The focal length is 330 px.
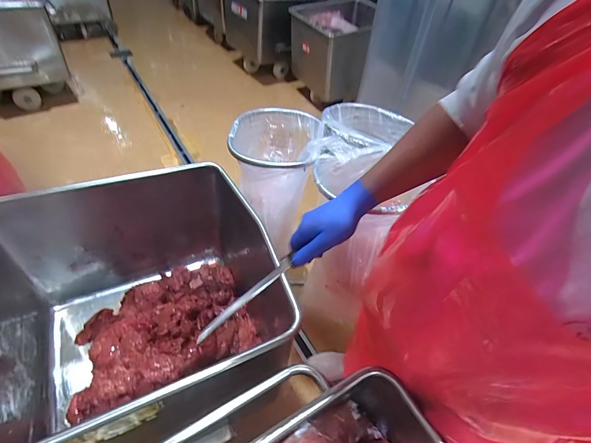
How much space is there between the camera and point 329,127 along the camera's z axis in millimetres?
1108

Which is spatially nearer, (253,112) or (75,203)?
(75,203)

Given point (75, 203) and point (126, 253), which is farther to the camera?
point (126, 253)

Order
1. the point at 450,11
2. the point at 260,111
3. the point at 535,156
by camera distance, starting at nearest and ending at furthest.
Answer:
the point at 535,156
the point at 260,111
the point at 450,11

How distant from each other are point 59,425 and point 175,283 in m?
0.530

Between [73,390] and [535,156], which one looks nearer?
[535,156]

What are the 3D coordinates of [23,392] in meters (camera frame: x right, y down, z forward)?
(-0.708, 0.443, 0.845)

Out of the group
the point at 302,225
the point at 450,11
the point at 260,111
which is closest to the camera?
the point at 302,225

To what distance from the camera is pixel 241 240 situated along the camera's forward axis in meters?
1.408

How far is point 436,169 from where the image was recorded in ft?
1.576

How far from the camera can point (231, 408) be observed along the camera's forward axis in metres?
0.589

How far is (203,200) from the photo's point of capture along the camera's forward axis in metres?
1.177

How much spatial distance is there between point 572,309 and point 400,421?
65.1cm

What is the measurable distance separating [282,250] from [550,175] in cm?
113.1

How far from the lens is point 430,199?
1.208 feet

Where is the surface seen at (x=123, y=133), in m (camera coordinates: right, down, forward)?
(-1.324, -0.677, 2.508)

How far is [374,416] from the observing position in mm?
750

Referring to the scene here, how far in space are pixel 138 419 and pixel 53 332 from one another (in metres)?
0.725

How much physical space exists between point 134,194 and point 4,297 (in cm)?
50.6

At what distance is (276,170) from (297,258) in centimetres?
48.2

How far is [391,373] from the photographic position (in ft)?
2.019

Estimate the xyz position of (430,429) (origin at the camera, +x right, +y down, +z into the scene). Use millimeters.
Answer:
(234, 360, 563)

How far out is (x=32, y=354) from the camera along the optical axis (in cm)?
96.1
